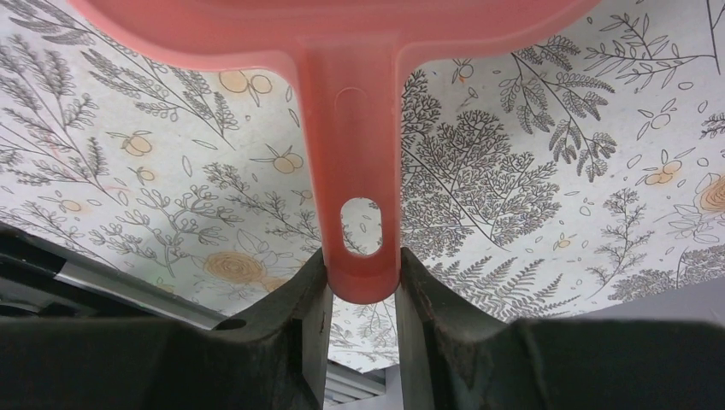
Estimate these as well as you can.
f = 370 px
How wide do my fingers need to spread to hold the pink dustpan handle located at 350,85? No need to be exact. Answer in a sentence.
Answer:
Side to side, the width of the pink dustpan handle located at 350,85 is about 1 inch.
